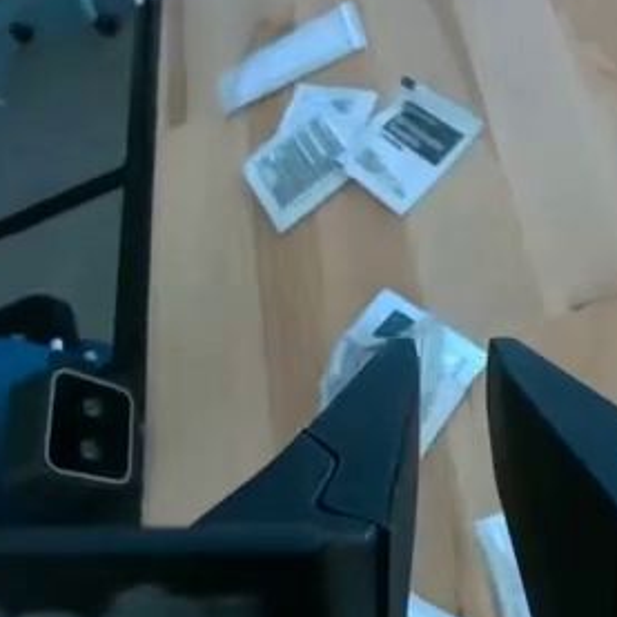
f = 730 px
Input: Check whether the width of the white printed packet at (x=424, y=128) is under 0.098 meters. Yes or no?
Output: yes
